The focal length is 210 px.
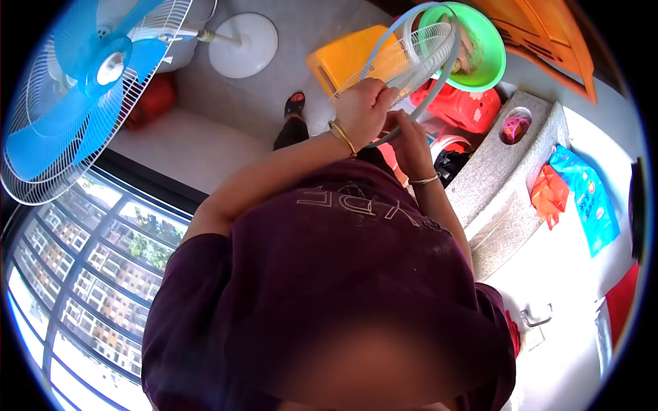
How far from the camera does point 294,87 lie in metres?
0.932

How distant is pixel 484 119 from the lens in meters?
0.653

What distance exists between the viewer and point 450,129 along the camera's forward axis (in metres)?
0.864

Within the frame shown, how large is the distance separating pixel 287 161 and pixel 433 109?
90.8 centimetres

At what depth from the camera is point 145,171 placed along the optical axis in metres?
0.524

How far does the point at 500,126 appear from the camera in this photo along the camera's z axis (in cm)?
53.8

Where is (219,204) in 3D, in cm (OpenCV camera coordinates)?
(-13.8, -0.9, 26.3)

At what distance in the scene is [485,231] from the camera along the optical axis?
863mm

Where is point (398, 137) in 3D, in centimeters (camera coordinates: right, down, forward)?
(14.4, -13.6, 35.7)

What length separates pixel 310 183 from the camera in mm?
285

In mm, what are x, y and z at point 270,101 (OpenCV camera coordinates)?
(-258, -564, 966)

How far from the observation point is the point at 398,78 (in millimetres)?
450

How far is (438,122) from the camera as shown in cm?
101.5
